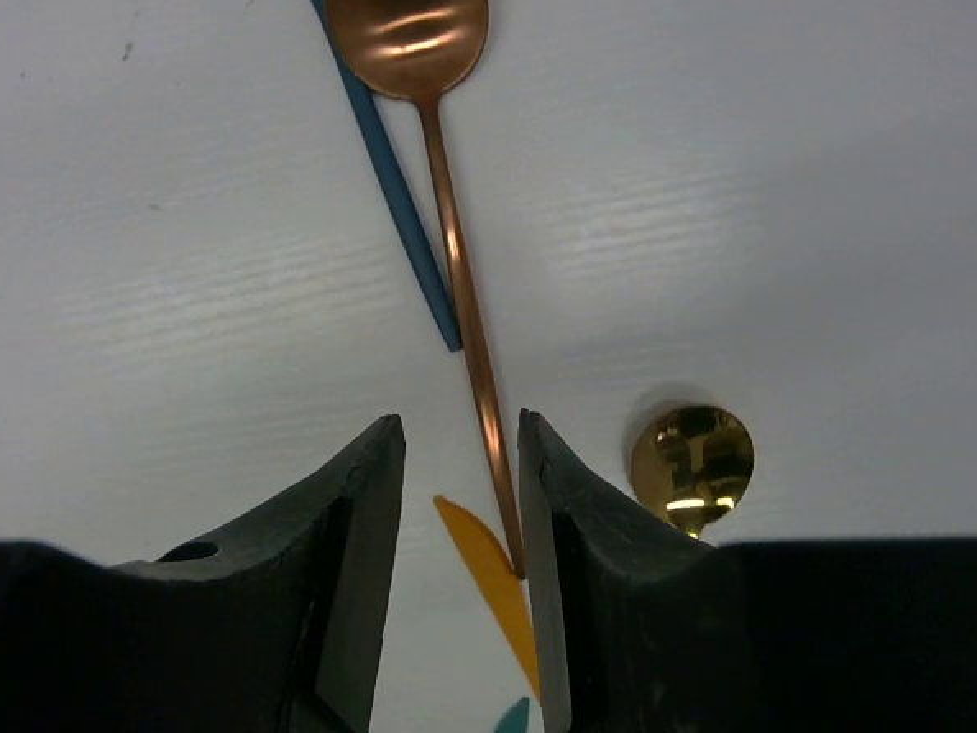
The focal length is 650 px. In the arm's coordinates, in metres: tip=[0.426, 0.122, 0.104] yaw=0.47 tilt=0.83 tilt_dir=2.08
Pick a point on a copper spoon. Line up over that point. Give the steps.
Copper spoon: at (404, 2)
Where the gripper would land: (476, 392)
Error right in the picture ≈ -0.018 m
Error up in the picture ≈ 0.115 m
Picture right, in the arm's axes = (cos(yaw), sin(yaw)) = (cos(0.47), sin(0.47)) = (0.892, 0.453)
Picture up, in the arm's axes = (-sin(yaw), cos(yaw)) = (-0.453, 0.892)
Move = error right * picture right + error up * picture up = -0.018 * (0.892, 0.453) + 0.115 * (-0.453, 0.892) = (-0.068, 0.094) m
New position = tip + move = (0.426, 0.122) + (-0.068, 0.094) = (0.358, 0.216) m
Length of the move = sqrt((-0.068)^2 + 0.094^2) = 0.116 m
Lined up before moving (within 0.02 m)? 0.116 >= 0.02, so no
